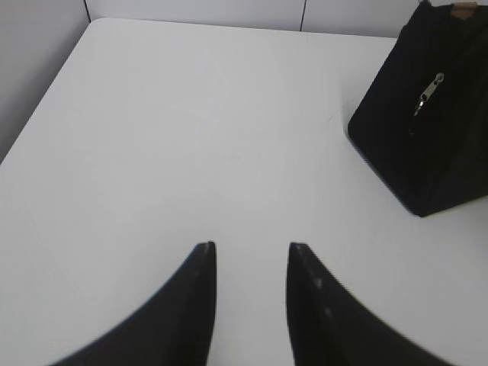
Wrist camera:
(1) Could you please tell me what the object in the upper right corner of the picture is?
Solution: It is a black, boxy object, only partly in view, with a small shiny piece on its side, though I can't be sure exactly what it is.
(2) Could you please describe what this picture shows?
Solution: The picture shows a mostly empty, flat white surface with a dark, boxy object partly in view at the upper right and two black gripper fingers reaching in from the bottom edge.
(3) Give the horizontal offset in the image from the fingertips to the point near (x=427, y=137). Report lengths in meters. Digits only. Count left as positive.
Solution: -0.173
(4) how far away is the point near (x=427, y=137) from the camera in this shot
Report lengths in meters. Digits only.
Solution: 0.369
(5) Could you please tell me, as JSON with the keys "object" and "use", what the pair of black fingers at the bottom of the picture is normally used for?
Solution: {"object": "gripper fingers", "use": "grasping and holding objects"}
